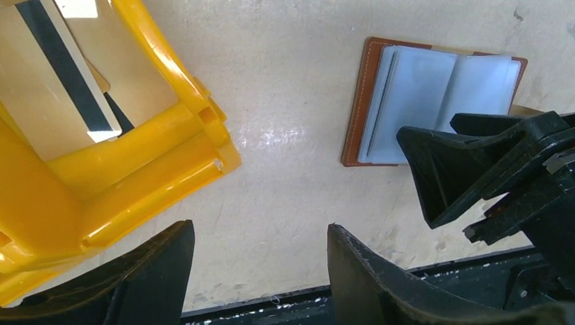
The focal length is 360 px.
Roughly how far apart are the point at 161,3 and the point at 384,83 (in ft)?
0.549

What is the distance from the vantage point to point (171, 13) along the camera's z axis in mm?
223

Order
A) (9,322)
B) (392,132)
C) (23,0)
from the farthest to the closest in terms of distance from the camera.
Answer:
(392,132) → (23,0) → (9,322)

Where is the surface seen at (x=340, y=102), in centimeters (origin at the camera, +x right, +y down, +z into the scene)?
(4.1, -4.7, 28.4)

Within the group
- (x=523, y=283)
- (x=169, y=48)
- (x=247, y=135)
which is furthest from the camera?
(x=523, y=283)

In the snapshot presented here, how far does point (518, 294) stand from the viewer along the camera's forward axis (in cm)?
45.6

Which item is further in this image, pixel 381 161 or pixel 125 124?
pixel 381 161

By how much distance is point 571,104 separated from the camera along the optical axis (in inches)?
14.55

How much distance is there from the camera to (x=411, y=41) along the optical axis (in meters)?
0.284

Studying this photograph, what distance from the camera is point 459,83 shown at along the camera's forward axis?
0.979ft

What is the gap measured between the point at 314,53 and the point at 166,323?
0.210 meters

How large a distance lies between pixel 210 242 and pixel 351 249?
20.8 cm

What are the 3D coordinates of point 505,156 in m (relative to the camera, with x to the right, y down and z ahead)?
(0.109, -0.003, 0.182)

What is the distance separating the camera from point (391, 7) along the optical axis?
268 mm

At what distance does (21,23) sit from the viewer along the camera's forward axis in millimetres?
193

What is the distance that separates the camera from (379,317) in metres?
0.072

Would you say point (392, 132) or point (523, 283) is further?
point (523, 283)

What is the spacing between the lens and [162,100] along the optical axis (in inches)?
9.22

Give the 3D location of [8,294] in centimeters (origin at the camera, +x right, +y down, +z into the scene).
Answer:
(-17.0, 8.1, 21.1)

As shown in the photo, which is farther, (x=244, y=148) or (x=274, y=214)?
(x=274, y=214)

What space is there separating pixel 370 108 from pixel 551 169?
0.136 meters

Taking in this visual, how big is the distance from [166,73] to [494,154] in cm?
17.4

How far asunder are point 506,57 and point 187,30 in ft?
0.864
